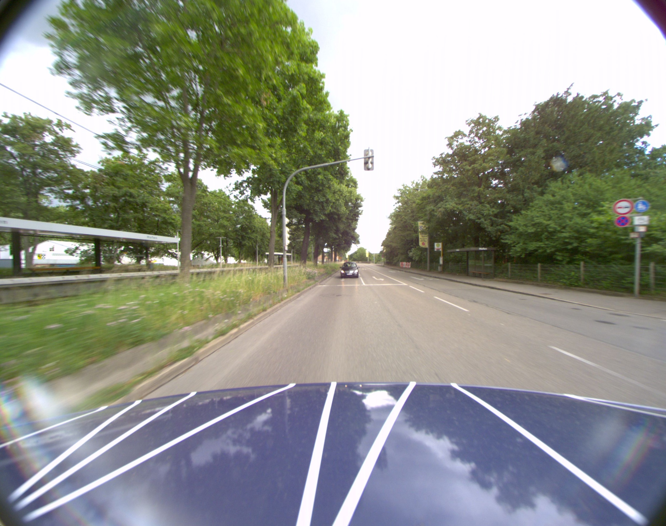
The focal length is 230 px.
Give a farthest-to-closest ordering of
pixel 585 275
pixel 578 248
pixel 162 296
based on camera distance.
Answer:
pixel 578 248 > pixel 585 275 > pixel 162 296

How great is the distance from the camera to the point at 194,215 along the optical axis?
28.6m

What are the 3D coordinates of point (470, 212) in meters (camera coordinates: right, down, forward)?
(10.86, -4.22, 18.67)

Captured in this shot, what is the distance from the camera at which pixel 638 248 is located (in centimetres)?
878

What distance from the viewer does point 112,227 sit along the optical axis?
1946 cm

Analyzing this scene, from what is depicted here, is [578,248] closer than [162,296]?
No

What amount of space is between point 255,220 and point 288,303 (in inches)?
1447

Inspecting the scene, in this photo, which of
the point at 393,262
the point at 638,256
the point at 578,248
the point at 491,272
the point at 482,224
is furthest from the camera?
the point at 393,262

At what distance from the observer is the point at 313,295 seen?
11.9 metres

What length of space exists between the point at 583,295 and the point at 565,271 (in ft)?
6.73

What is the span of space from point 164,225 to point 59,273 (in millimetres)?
9513

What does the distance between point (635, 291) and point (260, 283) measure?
13837 mm

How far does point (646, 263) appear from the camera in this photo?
8760 millimetres

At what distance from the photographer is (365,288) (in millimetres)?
14287

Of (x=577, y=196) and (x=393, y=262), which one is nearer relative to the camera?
(x=577, y=196)

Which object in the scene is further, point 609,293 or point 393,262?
point 393,262

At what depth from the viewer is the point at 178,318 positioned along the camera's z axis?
4665 mm

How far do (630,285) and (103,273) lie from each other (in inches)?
1153

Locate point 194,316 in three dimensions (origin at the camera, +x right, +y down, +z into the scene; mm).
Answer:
(-2875, 1044, 4805)

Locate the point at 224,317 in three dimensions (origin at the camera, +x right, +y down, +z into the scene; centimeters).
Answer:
(-261, 124, 555)

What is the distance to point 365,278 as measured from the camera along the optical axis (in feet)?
71.8

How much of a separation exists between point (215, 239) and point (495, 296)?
3414 centimetres

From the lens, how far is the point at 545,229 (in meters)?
13.2
